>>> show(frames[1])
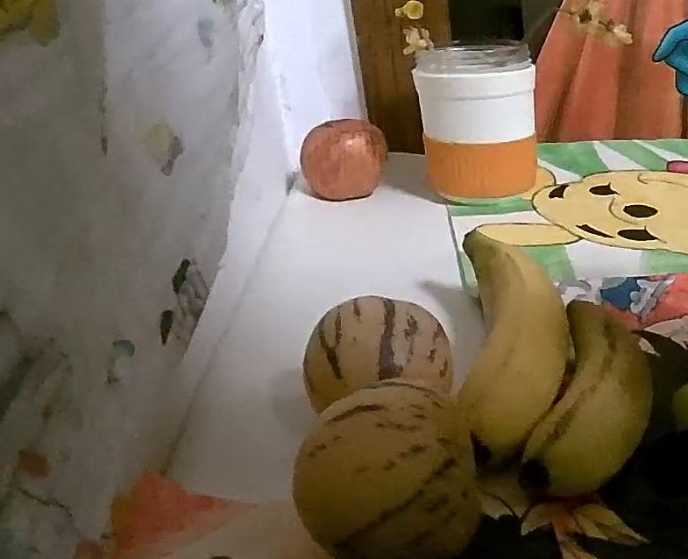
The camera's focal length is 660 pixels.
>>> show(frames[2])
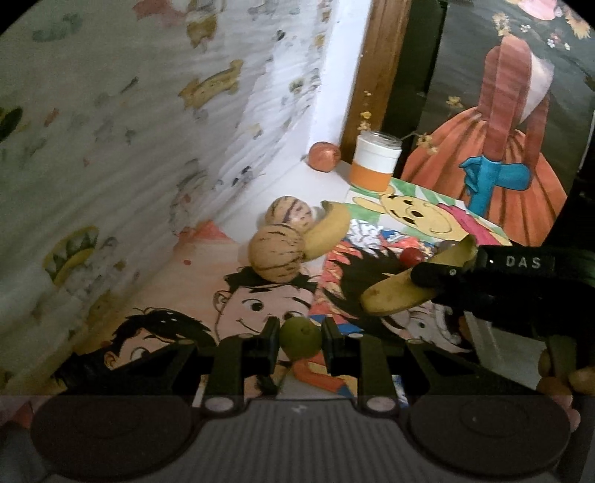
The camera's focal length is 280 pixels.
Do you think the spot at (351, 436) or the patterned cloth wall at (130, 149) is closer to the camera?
The spot at (351, 436).
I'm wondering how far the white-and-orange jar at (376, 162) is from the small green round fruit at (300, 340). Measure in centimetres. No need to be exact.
41 cm.
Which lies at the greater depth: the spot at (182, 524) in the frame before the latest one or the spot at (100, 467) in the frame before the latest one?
The spot at (182, 524) in the frame before the latest one.
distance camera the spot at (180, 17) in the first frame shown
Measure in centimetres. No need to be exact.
23 cm.
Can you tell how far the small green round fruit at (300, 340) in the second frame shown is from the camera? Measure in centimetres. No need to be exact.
13 cm.
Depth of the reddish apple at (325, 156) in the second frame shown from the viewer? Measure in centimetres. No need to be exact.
51 cm.
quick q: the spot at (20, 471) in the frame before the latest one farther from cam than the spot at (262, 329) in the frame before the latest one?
No.
